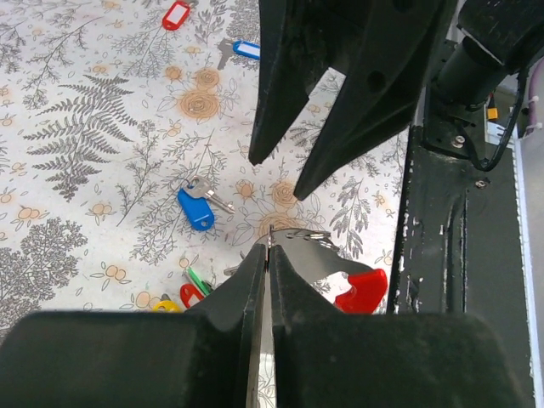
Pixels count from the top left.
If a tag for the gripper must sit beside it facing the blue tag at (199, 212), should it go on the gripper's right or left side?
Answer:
left
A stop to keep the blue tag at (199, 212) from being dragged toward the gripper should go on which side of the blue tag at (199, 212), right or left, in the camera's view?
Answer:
right
